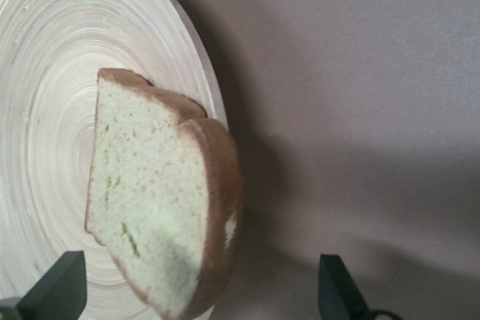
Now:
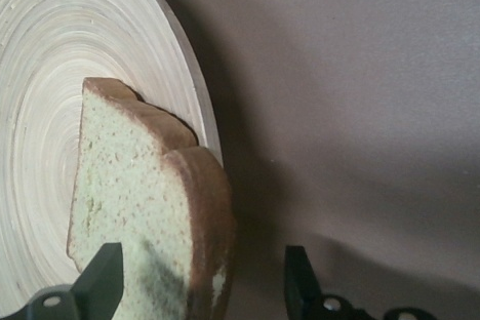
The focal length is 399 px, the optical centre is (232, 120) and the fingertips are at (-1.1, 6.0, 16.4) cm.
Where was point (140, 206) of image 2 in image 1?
[158, 172]
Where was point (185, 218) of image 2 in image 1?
[201, 174]
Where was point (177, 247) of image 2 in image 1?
[195, 200]
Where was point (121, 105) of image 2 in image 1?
[137, 88]
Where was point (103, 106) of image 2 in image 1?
[119, 91]
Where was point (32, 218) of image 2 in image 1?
[47, 204]
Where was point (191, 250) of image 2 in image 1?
[207, 200]
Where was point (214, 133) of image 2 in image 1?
[221, 107]
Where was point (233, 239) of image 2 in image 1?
[241, 192]
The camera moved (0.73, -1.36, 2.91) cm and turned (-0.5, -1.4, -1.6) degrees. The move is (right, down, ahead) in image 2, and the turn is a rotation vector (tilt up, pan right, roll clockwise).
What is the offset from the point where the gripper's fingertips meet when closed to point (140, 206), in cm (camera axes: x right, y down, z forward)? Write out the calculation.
In image 1: (158, 172)
Lens distortion: small
Corrected for the turn = (158, 172) rotated by (0.5, 1.4, 1.6) degrees = (167, 166)
Disparity in y = 166 - 206 = -40 px
Pixels from centre = 166 - 120 = 46 px
Depth = (focal length * move down - pixels from centre * move ahead) / disparity = (399 * (-1.36) - 46 * 2.91) / (-40) = (-542.64 - 133.86) / (-40) = -676.5 / (-40) = 16.9 cm
Right of the camera = (x - centre x) * depth / focal length = (140 - 232) * 16.9 / 399 = -3.9 cm
Down from the camera = (y - centre y) * depth / focal length = (206 - 120) * 16.9 / 399 = 3.6 cm
From the fingertips = (right, down, depth) - fingertips = (-3.9, 3.6, 16.9) - (-1.1, 6.0, 16.4) = (-2.8, -2.4, 0.5) cm
Between the fingers? no
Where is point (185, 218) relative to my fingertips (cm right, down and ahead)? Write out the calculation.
In image 1: (201, 174)
Lens distortion: small
Corrected for the turn = (201, 174) rotated by (0.5, 1.4, 1.6) degrees = (209, 170)
Disparity in y = 170 - 218 = -48 px
Pixels from centre = 170 - 120 = 50 px
Depth = (focal length * move down - pixels from centre * move ahead) / disparity = (399 * (-1.36) - 50 * 2.91) / (-48) = (-542.64 - 145.5) / (-48) = -688.14 / (-48) = 14.3 cm
Right of the camera = (x - centre x) * depth / focal length = (185 - 232) * 14.3 / 399 = -1.7 cm
Down from the camera = (y - centre y) * depth / focal length = (218 - 120) * 14.3 / 399 = 3.5 cm
From the fingertips = (right, down, depth) - fingertips = (-1.7, 3.5, 14.3) - (-1.1, 6.0, 16.4) = (-0.6, -2.5, -2.1) cm
Between the fingers? no
